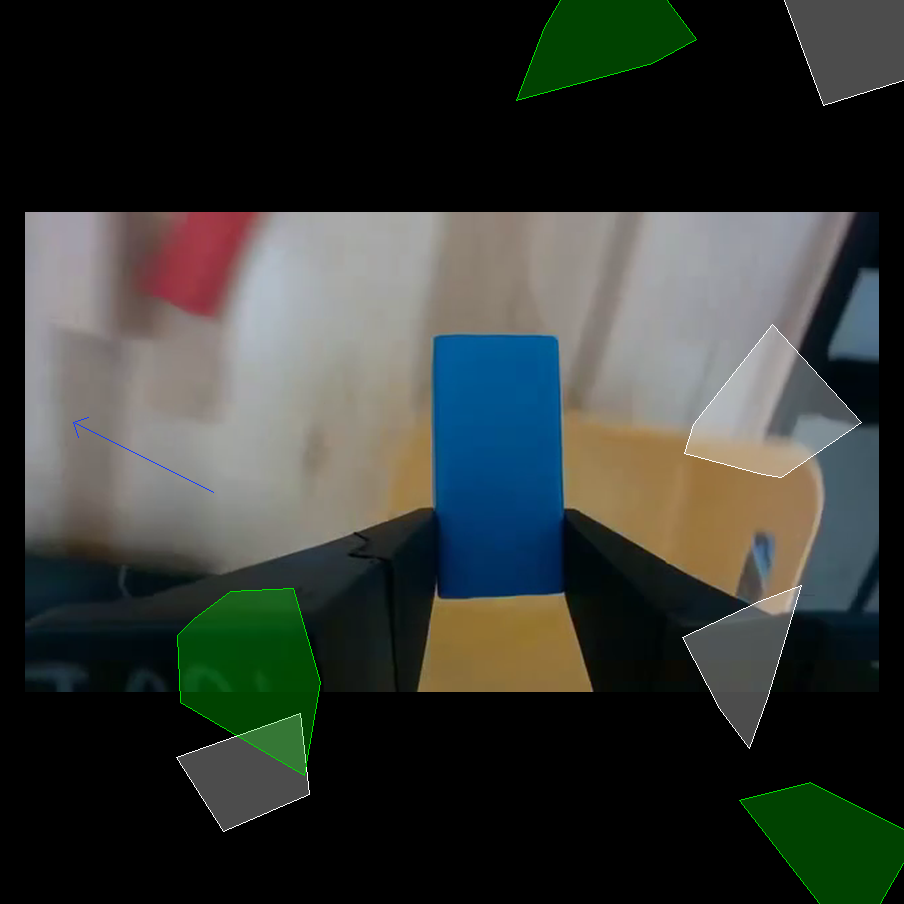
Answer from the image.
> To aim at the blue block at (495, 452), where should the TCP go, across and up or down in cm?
Approximately 0.1 cm left and 2.1 cm up.
